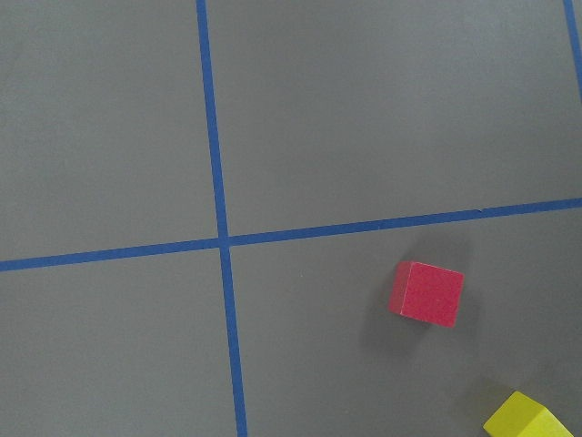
Question: How far away from the viewer does the spot at (174, 111) sit (meters)?
Answer: 0.438

Question: I'm wondering how far the spot at (174, 111) is from the spot at (460, 341). Give it in meters.
Answer: 0.376

Question: Where along the depth axis is the spot at (476, 119), counting from the camera (meters)?
Answer: 0.447

Question: Need depth of the spot at (173, 355) from the camera. Give it in meters.
Answer: 0.417

Question: Estimate how far from the lens the spot at (547, 35) is. Give it in meters.
Answer: 0.457

Question: What distance separates the spot at (460, 341) from the camera (meters)?
Answer: 0.427

Question: camera to the spot at (193, 99) distance pls
Give it in meters.
Answer: 0.439

